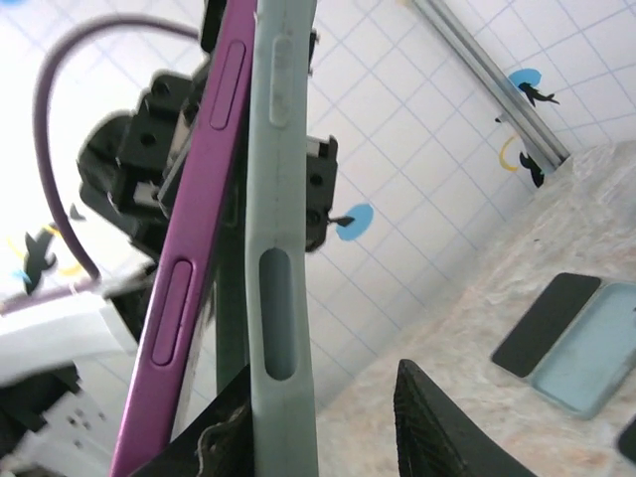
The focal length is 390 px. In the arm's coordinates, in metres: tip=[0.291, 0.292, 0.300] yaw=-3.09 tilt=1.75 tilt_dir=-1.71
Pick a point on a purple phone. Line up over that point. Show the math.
Purple phone: pixel (194, 268)
Spot straight below the gripper: below the picture
Offset right in the picture ≈ 0.002 m
Offset up in the picture ≈ -0.009 m, after correcting for the viewing angle (in raw pixels, the point is above the landing spot)
Picture right, in the arm's axes = (cos(yaw), sin(yaw)) = (cos(-3.09), sin(-3.09)) = (-0.999, -0.052)
Picture up, in the arm's axes = (-sin(yaw), cos(yaw)) = (0.052, -0.999)
Move = offset right × picture right + offset up × picture up = 0.002 × (-0.999, -0.052) + (-0.009) × (0.052, -0.999) = (-0.002, 0.009) m
New position = tip + move = (0.291, 0.292) + (-0.002, 0.009) = (0.289, 0.301) m
Length of the move = √((-0.002)² + 0.009²) = 0.009 m
Lined up before moving (within 0.02 m)? 0.009 < 0.02, so yes
